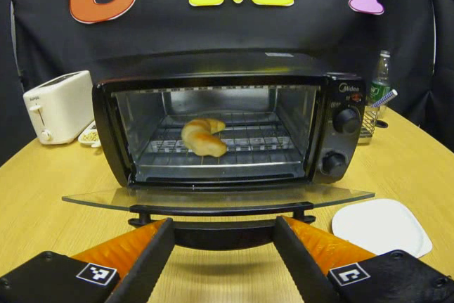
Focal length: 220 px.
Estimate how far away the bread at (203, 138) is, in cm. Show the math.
Physical size ≈ 5.5 cm
Opposite edges: (181, 138), (220, 138)
Size in pixels = 220 - 181 = 39 px
Distance from the camera = focal length × physical size / size in pixels = 220 × 5.5 / 39 = 31.0 cm
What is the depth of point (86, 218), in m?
0.243
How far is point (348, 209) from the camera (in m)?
0.251
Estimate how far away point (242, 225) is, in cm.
13.4
